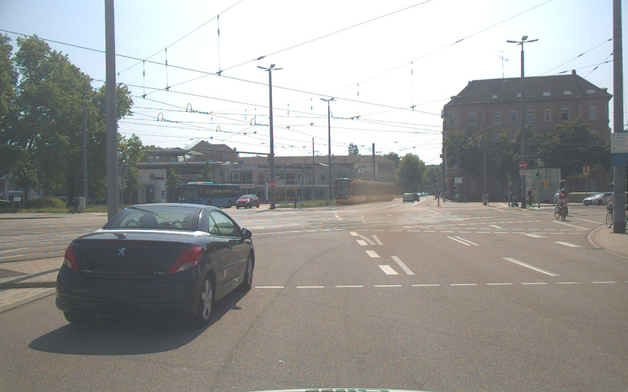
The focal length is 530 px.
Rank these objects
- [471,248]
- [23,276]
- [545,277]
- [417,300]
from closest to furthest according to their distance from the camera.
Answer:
[417,300]
[23,276]
[545,277]
[471,248]

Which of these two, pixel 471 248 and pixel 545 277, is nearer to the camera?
pixel 545 277

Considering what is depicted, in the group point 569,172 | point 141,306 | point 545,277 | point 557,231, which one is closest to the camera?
point 141,306

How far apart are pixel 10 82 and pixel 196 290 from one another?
57702 mm

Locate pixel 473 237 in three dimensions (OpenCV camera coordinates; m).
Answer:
(5.49, 1.53, 18.78)

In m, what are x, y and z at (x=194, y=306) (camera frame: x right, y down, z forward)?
(-1.34, 1.17, 5.65)

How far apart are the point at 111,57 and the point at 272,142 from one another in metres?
41.5

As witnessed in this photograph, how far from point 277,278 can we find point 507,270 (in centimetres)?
498

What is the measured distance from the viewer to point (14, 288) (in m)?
8.50

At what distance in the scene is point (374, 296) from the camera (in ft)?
27.0

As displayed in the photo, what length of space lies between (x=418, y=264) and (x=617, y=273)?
4.11m

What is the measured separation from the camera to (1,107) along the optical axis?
53.7 m

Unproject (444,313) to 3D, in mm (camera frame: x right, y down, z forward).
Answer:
(1711, 1563, 7196)

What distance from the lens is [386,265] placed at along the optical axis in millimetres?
12015

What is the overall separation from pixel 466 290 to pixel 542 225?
17879mm

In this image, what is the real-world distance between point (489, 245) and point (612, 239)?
4951mm

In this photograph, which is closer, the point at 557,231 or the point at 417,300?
the point at 417,300

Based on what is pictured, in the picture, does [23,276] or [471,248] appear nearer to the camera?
[23,276]

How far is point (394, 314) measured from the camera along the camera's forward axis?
6835 millimetres

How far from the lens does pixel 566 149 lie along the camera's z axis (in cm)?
7470

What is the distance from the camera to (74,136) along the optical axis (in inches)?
2456

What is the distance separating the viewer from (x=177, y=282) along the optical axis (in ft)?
18.1

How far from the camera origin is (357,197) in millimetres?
72969
